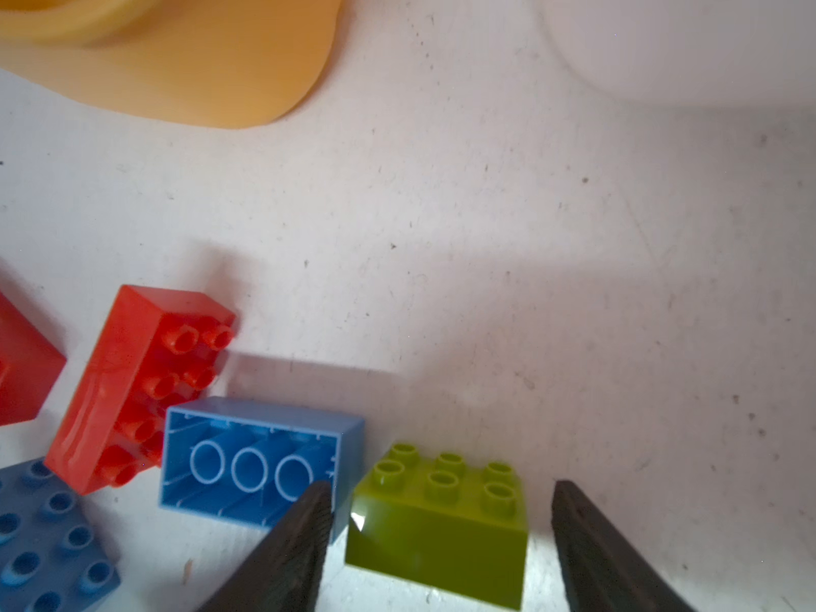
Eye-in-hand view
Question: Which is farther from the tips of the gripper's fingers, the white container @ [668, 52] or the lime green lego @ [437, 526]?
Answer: white container

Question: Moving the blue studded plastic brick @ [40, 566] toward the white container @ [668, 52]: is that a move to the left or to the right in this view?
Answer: right

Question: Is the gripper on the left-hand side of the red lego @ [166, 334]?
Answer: Nope

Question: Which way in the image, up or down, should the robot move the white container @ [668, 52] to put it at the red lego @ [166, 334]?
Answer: down

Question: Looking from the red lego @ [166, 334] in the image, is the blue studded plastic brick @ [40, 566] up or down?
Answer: down

